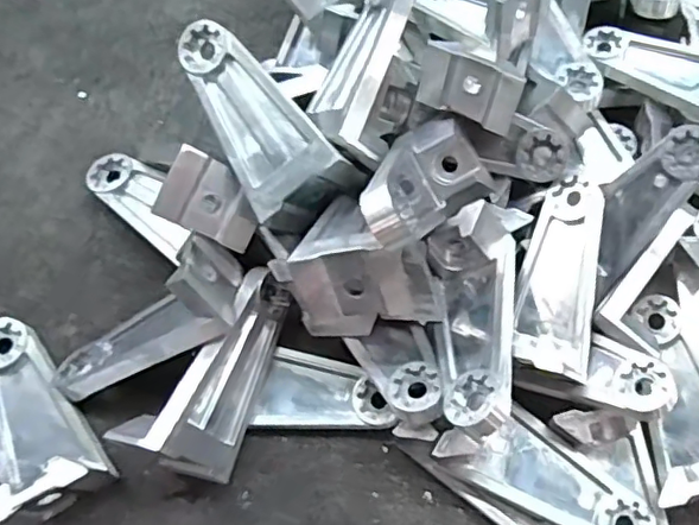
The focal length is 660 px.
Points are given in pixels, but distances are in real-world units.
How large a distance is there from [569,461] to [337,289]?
126 millimetres

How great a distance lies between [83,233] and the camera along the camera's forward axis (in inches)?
14.50

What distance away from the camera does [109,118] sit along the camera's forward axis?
39.5cm

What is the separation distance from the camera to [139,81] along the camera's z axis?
0.407 m

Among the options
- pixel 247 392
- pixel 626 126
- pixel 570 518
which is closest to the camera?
pixel 570 518

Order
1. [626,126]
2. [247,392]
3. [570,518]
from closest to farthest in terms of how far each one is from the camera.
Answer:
[570,518] → [247,392] → [626,126]

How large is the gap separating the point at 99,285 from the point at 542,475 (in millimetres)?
234

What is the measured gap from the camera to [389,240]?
0.786 ft

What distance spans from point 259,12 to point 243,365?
0.756ft

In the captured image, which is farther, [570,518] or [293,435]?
[293,435]

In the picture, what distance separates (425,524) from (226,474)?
0.089 metres

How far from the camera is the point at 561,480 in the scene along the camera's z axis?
0.909 ft

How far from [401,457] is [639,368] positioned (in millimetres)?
114

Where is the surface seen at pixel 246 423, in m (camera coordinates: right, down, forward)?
(-0.045, 0.072, 0.307)

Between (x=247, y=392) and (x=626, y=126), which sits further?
(x=626, y=126)

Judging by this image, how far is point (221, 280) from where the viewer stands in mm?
307

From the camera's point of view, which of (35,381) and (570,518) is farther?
(35,381)

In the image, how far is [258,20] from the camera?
16.43 inches

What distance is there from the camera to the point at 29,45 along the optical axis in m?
0.420

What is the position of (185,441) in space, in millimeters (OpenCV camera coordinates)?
(-64, 72, 280)

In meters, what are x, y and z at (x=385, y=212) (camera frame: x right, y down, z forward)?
(0.013, -0.018, 0.234)

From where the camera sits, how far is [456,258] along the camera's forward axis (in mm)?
301

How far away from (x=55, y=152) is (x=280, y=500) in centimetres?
22.5
